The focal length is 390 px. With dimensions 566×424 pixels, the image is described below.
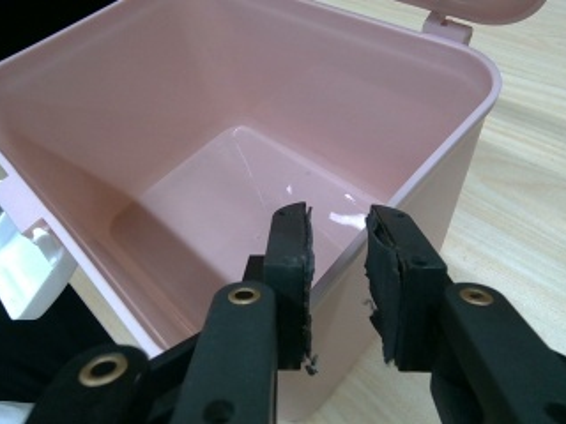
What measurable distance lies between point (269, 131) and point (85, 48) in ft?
0.460

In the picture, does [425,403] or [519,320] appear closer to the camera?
[519,320]

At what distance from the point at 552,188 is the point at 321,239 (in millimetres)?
163

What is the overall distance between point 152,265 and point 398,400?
7.01 inches

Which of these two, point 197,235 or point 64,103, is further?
point 197,235

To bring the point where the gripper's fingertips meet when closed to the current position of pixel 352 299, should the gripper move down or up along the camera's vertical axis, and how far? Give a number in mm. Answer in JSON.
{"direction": "down", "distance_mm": 22}

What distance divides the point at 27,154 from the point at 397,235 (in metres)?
0.231

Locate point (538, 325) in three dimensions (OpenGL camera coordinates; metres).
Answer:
(0.141, -0.063, -0.203)

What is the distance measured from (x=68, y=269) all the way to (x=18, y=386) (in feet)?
0.807

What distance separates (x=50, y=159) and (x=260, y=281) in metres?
0.221

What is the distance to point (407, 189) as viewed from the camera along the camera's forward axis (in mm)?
100

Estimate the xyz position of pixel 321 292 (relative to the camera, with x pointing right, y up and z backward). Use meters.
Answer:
(0.009, -0.019, -0.091)

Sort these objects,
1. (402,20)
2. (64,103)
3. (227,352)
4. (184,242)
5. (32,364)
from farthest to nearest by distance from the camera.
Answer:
(402,20)
(32,364)
(184,242)
(64,103)
(227,352)

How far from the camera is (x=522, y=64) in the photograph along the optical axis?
1.083 feet

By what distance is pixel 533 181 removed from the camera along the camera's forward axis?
25.7 centimetres

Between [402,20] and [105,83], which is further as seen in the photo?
[402,20]

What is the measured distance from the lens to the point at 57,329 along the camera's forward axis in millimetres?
344

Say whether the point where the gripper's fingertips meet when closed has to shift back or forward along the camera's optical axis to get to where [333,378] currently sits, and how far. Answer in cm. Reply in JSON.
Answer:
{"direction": "forward", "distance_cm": 7.6}

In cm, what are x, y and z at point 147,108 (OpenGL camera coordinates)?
(-9.5, 7.3, -27.7)

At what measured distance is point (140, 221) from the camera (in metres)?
0.297

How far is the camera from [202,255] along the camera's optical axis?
0.883 feet

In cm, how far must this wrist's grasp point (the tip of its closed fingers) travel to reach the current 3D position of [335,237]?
14.9

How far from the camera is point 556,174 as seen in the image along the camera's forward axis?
0.845 feet

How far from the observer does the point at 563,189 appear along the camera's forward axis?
24.9 centimetres

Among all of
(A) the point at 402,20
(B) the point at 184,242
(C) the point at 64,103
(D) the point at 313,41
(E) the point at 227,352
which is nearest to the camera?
(E) the point at 227,352

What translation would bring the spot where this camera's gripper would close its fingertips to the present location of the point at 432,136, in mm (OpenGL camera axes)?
(61, 45, -81)

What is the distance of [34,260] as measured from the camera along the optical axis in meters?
0.154
